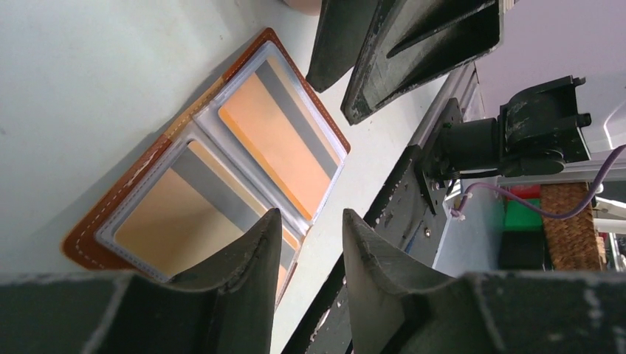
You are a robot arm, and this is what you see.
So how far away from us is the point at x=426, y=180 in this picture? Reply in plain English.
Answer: 34.8 centimetres or so.
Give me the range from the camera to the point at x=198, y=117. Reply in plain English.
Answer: 14.4 centimetres or so.
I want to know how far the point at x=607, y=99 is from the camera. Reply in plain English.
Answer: Roughly 29.3 centimetres.
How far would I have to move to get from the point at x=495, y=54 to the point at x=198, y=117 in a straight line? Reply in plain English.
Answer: About 64.5 centimetres.
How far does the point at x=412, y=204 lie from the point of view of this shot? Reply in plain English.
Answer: Roughly 33.4 centimetres from the viewpoint.
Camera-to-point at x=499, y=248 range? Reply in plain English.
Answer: Maybe 66.6 centimetres.
